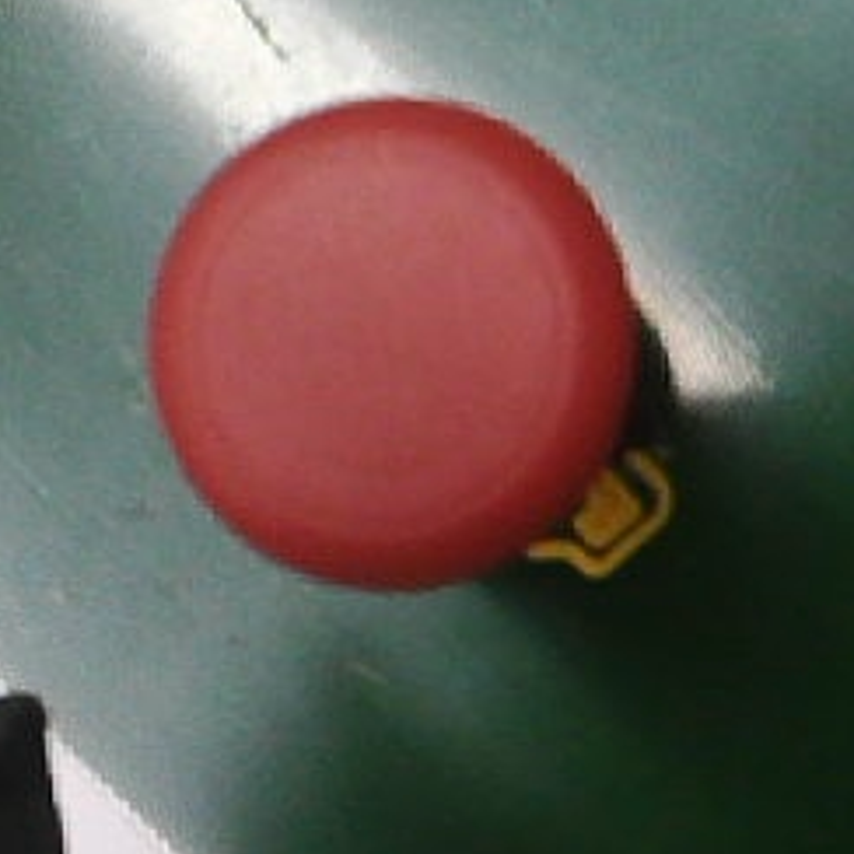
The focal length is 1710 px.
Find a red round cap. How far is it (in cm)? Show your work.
Location: (393, 320)
Opposite edges: (393, 99), (393, 586)
Size in the image = 586 - 99 = 487 px
True size ≈ 3.3 cm
Distance from the camera = focal length · true size / size in the image = 1710 · 3.3 / 487 = 11.6 cm
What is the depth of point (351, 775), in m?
0.197
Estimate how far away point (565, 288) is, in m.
0.114
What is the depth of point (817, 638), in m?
0.192
